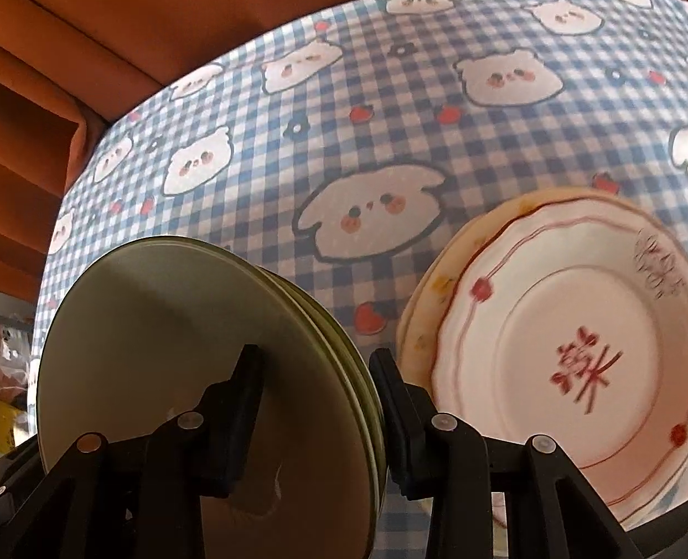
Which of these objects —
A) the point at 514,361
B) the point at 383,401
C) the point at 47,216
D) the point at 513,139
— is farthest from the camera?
the point at 47,216

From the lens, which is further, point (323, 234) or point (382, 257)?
point (323, 234)

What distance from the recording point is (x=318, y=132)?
0.287 meters

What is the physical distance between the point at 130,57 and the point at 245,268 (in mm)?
507

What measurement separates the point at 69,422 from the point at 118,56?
51.4cm

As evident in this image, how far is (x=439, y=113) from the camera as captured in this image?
0.254m

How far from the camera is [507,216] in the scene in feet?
0.557

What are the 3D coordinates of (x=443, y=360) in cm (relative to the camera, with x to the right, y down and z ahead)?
(4.7, 3.8, 15.4)

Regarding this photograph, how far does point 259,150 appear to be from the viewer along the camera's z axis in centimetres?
30.5

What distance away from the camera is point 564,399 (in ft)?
0.483

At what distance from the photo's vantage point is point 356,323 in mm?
226

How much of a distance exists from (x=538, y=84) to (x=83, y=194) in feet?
2.081

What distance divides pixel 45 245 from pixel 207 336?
0.899 m

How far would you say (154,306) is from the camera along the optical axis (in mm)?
105

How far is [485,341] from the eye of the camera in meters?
0.160

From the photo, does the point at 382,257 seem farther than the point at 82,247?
No

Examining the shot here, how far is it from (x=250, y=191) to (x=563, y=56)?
1.121 ft

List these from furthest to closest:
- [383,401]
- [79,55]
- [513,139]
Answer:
[79,55]
[513,139]
[383,401]

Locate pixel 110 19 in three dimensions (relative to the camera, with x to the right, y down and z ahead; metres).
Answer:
(-0.302, -0.352, 0.272)

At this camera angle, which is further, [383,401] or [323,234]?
[323,234]

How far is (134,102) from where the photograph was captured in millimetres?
432

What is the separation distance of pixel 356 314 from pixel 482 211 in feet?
0.369

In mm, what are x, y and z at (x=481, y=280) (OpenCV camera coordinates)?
(68, 1, 159)
